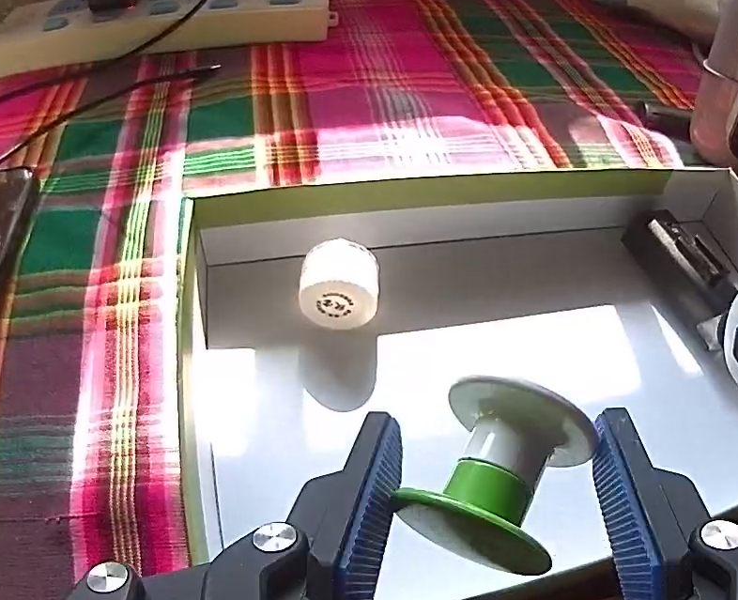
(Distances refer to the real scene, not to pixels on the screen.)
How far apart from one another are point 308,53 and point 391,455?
1.001 ft

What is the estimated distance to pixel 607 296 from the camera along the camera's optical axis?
223 millimetres

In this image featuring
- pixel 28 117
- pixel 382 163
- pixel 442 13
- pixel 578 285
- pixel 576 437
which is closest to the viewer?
pixel 576 437

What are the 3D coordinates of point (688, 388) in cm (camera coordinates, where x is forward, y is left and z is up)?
(19.5, -12.0, -3.5)

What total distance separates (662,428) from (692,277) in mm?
66

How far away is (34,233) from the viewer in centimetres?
23.5

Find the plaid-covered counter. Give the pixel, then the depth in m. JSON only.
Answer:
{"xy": [403, 82], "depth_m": 0.331}

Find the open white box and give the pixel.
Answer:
(196,352)

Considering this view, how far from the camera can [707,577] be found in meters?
0.065

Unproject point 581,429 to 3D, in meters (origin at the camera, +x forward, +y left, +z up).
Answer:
(0.104, -0.040, -0.025)

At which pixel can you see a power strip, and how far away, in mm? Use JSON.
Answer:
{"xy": [153, 18], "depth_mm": 331}

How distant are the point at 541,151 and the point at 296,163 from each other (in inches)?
5.07

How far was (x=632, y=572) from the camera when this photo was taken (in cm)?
7.6

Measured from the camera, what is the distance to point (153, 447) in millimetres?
177

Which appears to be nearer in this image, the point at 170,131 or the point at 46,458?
the point at 46,458

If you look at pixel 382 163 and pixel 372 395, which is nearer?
pixel 372 395

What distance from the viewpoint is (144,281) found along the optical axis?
0.220 meters

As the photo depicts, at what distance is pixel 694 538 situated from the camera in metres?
0.069

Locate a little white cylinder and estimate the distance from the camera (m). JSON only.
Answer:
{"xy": [336, 285], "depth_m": 0.191}

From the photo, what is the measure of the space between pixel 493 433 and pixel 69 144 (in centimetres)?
27.7

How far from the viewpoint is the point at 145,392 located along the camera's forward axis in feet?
0.626
